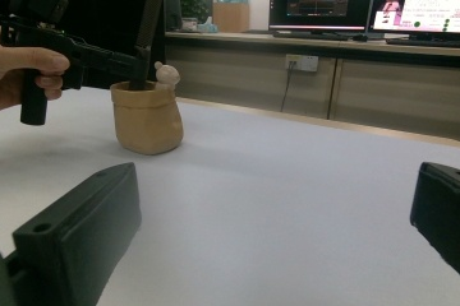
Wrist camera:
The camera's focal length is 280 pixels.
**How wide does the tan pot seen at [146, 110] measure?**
7.4 cm.

